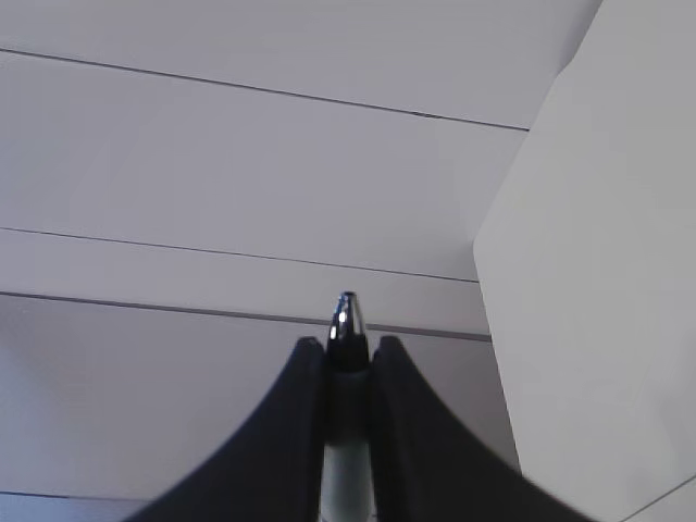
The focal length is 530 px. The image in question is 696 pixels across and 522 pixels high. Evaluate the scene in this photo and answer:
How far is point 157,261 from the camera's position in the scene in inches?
45.59

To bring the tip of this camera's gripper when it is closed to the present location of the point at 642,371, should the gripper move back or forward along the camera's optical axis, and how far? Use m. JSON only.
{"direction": "forward", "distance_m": 0.466}

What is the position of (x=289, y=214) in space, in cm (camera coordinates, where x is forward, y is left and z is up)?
(107.1, 12.1, 5.1)

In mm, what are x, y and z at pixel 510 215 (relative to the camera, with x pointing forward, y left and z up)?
(975, -293, 44)

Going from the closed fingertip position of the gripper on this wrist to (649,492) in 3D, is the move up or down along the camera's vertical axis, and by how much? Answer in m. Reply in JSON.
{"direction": "down", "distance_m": 0.234}

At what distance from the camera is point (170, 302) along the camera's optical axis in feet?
4.135

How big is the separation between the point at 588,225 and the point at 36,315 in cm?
112.1

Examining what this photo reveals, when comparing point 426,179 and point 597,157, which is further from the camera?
point 426,179

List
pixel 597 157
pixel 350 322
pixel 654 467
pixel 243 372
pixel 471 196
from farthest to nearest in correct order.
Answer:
1. pixel 243 372
2. pixel 471 196
3. pixel 597 157
4. pixel 654 467
5. pixel 350 322

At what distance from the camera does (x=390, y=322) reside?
4.416ft

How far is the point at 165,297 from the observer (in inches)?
49.08

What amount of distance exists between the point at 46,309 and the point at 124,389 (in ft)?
0.870

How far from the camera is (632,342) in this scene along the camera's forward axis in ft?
1.999

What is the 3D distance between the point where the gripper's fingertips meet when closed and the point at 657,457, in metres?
0.566

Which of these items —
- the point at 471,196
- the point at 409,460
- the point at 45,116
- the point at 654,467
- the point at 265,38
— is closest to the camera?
the point at 409,460

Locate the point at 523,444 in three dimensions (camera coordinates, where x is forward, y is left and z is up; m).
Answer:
(0.832, -0.269, -0.316)

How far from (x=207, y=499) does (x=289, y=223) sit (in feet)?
3.386

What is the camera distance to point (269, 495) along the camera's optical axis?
0.211 ft

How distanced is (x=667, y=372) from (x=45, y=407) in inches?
42.61

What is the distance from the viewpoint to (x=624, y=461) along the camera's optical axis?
23.56 inches

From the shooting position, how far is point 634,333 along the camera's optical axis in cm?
60.7

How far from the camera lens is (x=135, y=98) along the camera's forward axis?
2.877 feet

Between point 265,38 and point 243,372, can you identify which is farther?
point 243,372

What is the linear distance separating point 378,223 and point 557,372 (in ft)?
1.530

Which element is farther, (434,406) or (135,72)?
(135,72)

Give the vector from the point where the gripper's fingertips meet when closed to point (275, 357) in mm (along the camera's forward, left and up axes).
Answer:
(1128, 173, -248)

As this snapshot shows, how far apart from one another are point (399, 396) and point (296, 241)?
104.5 cm
